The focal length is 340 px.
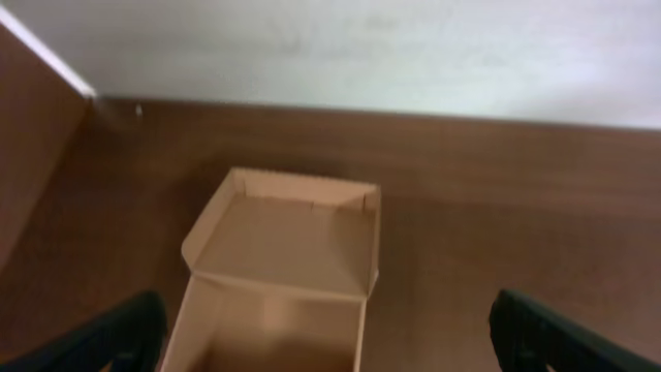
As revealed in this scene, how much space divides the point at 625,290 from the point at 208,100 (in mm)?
686

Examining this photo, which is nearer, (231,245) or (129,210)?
(231,245)

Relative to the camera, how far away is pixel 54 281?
48.3cm

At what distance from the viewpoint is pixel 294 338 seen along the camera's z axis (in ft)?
1.392

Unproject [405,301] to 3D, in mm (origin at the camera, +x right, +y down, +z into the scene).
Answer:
(96, 148, 433)

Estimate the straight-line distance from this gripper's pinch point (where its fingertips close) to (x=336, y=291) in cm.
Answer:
27.5

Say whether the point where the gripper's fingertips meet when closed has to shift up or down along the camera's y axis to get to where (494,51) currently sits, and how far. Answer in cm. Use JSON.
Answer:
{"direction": "up", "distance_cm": 20.5}

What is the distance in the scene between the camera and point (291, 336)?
426mm

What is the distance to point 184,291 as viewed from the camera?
461 millimetres

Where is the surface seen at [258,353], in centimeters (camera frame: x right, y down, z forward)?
(-9.2, 21.0, 42.0)

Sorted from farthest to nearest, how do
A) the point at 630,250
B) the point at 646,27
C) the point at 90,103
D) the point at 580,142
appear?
1. the point at 90,103
2. the point at 580,142
3. the point at 630,250
4. the point at 646,27

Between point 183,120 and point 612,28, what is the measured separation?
2.033 ft

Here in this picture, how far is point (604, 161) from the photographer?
49.3 cm

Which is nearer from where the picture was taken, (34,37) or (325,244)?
(325,244)

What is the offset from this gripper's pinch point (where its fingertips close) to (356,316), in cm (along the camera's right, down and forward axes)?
(3.3, 13.2, 33.4)

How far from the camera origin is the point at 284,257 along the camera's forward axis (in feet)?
1.290

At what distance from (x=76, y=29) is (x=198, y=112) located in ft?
0.665

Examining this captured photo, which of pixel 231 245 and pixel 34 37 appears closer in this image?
pixel 231 245

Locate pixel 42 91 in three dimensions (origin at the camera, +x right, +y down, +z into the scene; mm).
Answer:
(-474, -157, 545)

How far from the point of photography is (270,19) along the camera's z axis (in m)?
0.428

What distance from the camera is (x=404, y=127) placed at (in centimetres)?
54.8

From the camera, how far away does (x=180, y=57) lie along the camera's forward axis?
1.694ft

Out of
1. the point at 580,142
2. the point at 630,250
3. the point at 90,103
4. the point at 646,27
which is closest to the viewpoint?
the point at 646,27

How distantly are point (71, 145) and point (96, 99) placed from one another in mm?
102

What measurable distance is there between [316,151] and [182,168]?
8.77 inches

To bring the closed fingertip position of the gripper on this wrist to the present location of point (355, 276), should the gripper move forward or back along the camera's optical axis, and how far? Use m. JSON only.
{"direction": "forward", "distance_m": 0.282}

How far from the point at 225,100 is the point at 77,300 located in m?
0.380
